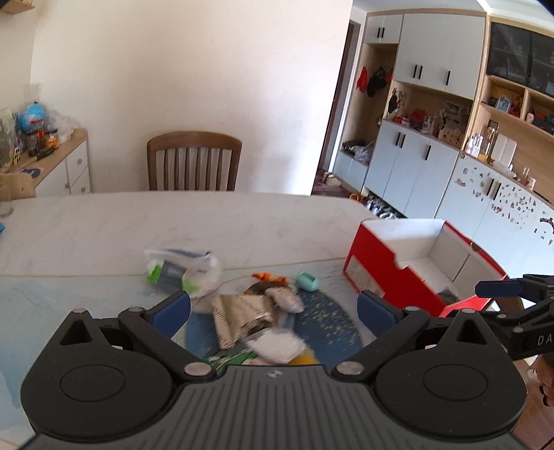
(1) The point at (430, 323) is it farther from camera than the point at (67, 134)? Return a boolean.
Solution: False
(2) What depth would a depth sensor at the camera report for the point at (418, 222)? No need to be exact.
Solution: ~19 inches.
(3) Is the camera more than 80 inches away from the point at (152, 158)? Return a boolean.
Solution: False
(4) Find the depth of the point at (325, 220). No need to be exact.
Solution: ~25 inches.
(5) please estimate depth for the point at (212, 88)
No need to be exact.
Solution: ~42 inches.
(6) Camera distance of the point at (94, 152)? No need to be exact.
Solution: ~39 inches.
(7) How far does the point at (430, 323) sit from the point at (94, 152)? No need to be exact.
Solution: ~54 inches.
